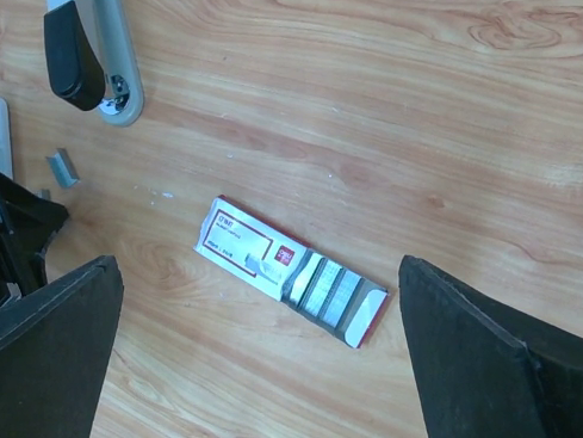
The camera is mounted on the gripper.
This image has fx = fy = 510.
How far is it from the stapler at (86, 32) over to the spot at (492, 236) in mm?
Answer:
275 millimeters
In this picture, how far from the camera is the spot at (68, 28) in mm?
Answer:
308 millimeters
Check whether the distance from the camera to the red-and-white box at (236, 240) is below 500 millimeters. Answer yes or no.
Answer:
yes
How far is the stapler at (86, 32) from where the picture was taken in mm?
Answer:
316 millimeters
